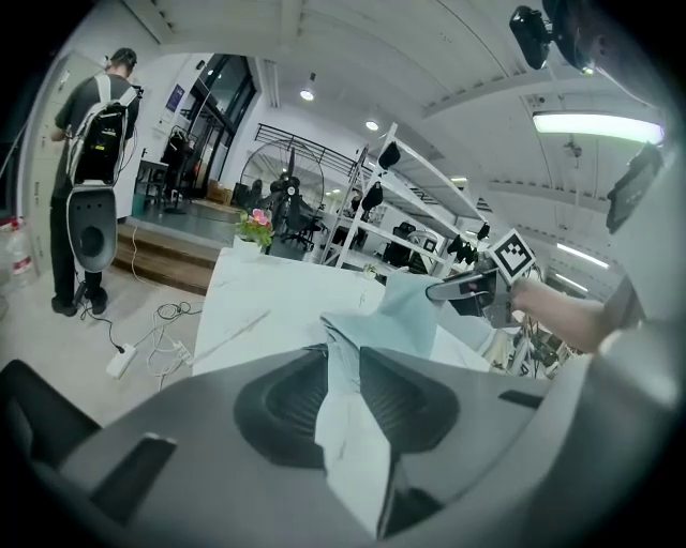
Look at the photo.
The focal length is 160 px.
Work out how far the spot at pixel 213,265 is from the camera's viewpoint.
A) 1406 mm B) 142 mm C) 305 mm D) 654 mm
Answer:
A)
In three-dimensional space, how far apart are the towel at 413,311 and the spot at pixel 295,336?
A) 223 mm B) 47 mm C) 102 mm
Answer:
A)
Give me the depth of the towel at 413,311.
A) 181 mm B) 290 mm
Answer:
B)
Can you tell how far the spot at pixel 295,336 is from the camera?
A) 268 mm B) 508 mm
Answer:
A)
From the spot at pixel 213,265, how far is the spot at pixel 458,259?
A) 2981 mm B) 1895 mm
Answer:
A)
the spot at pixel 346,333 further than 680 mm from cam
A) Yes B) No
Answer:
B)
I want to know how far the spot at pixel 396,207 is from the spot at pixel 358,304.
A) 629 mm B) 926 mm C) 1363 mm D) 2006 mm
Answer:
D)
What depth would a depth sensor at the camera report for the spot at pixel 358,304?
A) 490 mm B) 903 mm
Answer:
A)
